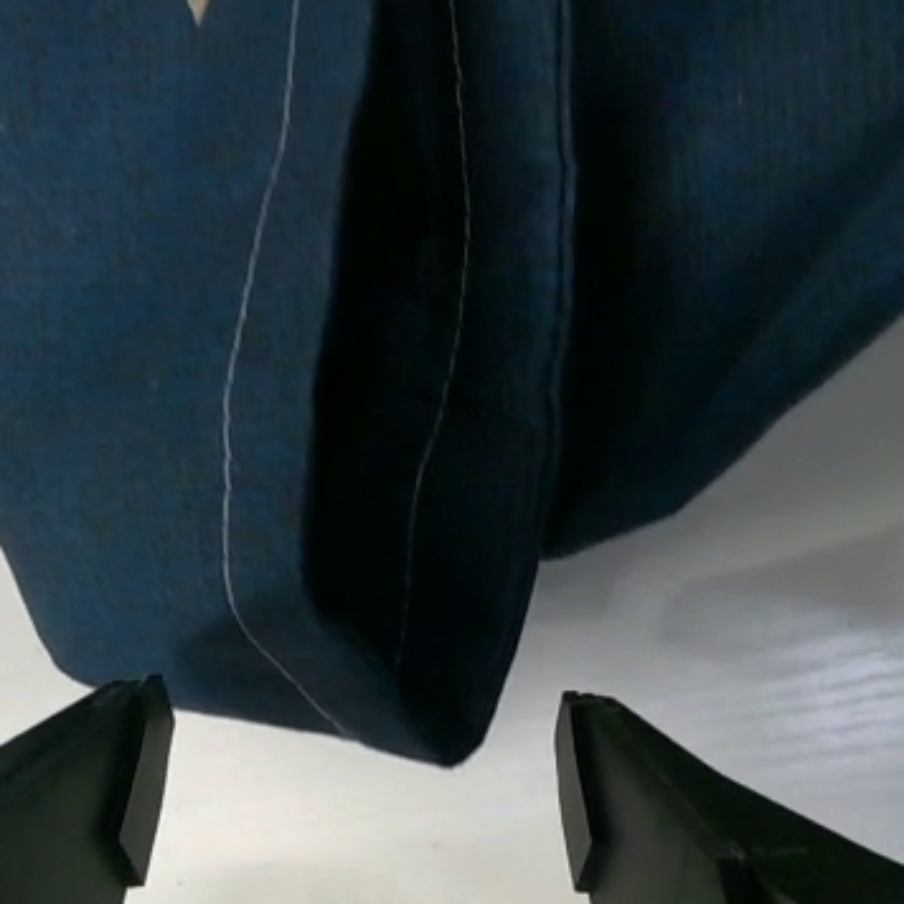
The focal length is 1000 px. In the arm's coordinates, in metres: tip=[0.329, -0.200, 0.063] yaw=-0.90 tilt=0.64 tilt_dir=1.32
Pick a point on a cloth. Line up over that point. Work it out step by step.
Cloth: at (349, 300)
Where the gripper would land: (355, 712)
Gap right in the image ≈ -0.007 m
Gap up in the image ≈ 0.058 m
Image right, in the arm's axes = (cos(yaw), sin(yaw)) = (cos(-0.90), sin(-0.90)) = (0.622, -0.783)
Image up, in the arm's axes = (-sin(yaw), cos(yaw)) = (0.783, 0.622)
Move = gap right × image right + gap up × image up = -0.007 × (0.622, -0.783) + 0.058 × (0.783, 0.622) = (0.041, 0.042) m
Target = tip + move = (0.329, -0.200) + (0.041, 0.042) = (0.370, -0.158) m
Distance to move = √(0.041² + 0.042²) = 0.059 m
Lined up before the move (within 0.02 m)? 0.059 ≥ 0.02, so no
